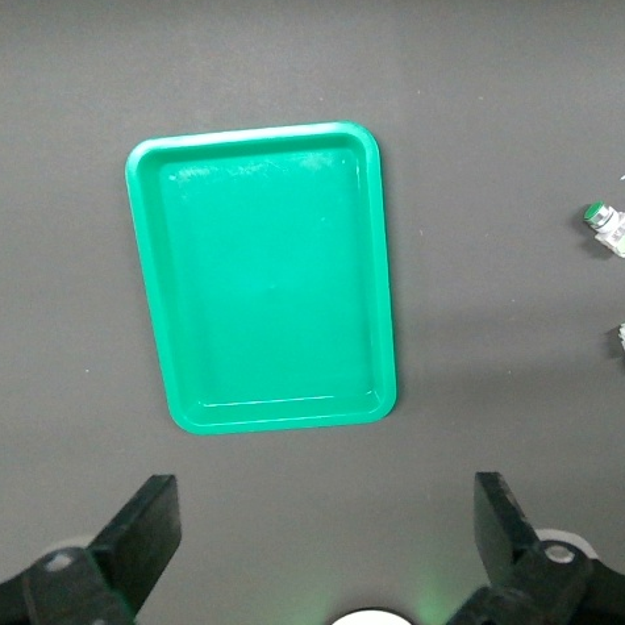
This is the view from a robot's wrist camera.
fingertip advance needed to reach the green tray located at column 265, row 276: 42.0 centimeters
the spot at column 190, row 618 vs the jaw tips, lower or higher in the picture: Lower
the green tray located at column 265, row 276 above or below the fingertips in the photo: Above
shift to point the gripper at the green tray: Left: 9.8 centimeters, up: 6.8 centimeters
